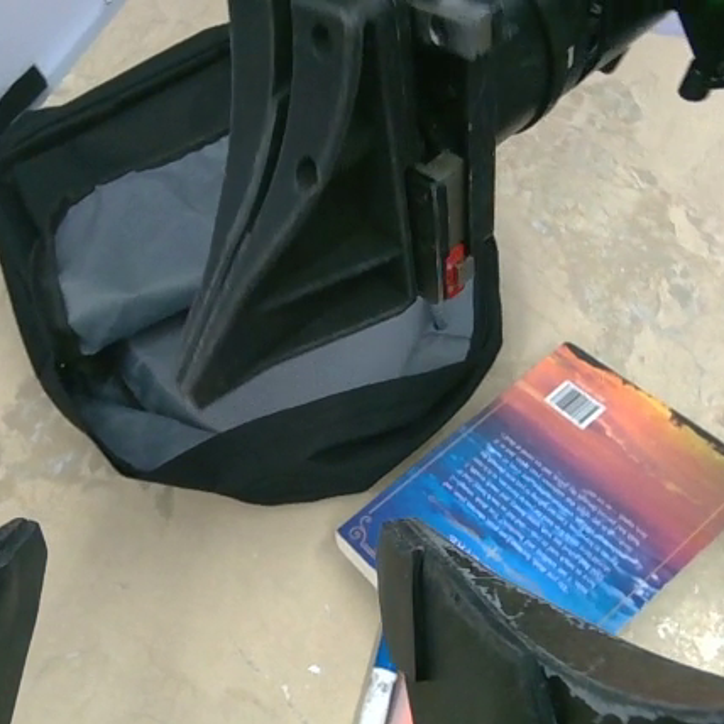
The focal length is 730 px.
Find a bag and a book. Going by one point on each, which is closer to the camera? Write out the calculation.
Bag: pixel (105, 170), depth: about 57.6 cm
Book: pixel (577, 489), depth: about 43.2 cm
Compare the depths: 43.2 < 57.6
Answer: book
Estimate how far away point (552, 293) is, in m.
0.537
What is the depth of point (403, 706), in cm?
41.4
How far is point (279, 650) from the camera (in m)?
0.450
